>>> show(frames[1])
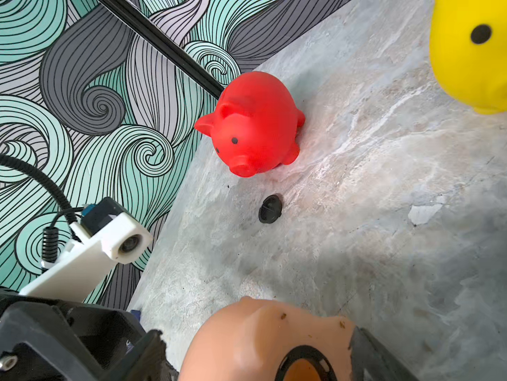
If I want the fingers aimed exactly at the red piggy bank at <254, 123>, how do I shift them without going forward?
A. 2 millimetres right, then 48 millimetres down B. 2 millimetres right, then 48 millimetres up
B.
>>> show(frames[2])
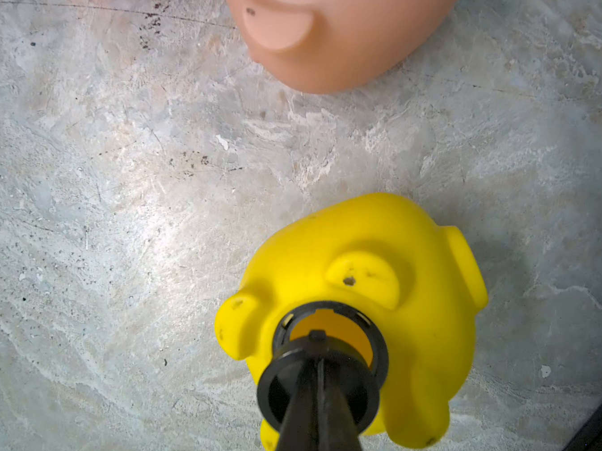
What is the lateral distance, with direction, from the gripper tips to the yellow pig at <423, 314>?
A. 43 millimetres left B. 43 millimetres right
B.
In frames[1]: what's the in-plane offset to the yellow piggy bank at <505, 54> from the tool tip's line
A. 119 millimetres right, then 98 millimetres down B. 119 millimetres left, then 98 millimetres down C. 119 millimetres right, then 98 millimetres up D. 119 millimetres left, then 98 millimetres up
C.
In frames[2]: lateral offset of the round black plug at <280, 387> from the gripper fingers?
10 millimetres left
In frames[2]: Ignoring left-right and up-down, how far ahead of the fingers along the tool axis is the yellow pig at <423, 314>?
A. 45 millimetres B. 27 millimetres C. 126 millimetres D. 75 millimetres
B.
